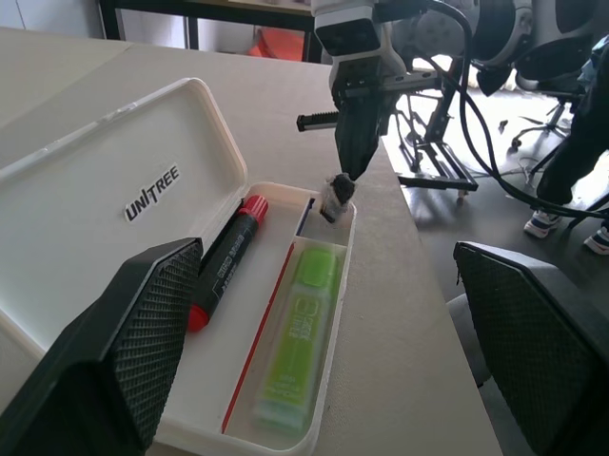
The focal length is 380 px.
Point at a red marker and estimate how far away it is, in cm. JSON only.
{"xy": [219, 271], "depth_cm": 21.4}
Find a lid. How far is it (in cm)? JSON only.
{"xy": [153, 175], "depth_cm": 21.4}
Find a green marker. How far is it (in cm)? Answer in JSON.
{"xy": [284, 403], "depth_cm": 17.0}
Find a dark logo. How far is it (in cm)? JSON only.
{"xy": [148, 199], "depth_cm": 20.9}
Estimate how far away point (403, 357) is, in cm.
20.5
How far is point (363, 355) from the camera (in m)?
0.203
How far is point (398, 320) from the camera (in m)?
0.225
